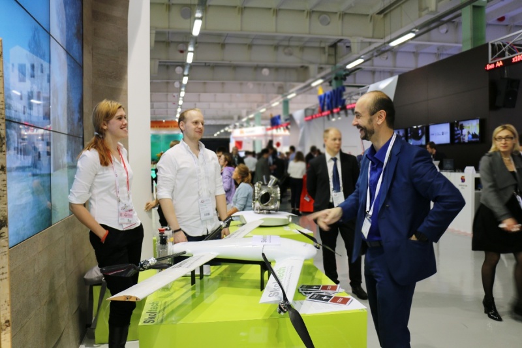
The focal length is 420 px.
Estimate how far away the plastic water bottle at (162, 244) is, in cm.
291.2
